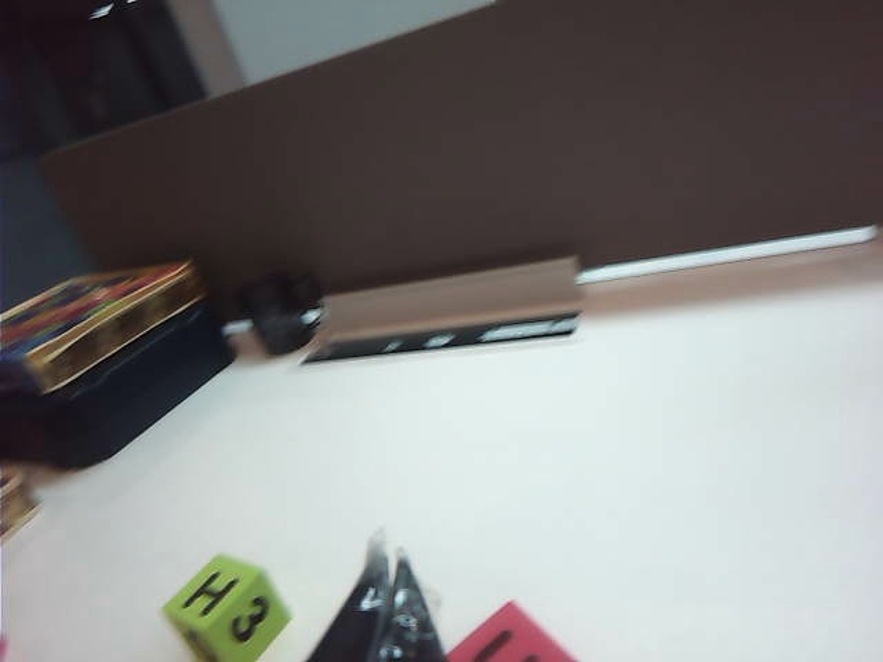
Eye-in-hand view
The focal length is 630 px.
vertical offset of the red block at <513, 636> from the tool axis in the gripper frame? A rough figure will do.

Down: 0.22 meters.

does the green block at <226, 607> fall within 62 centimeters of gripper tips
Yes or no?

Yes.

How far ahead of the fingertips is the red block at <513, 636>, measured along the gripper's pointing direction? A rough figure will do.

Approx. 0.13 meters.

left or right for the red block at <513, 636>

Right.

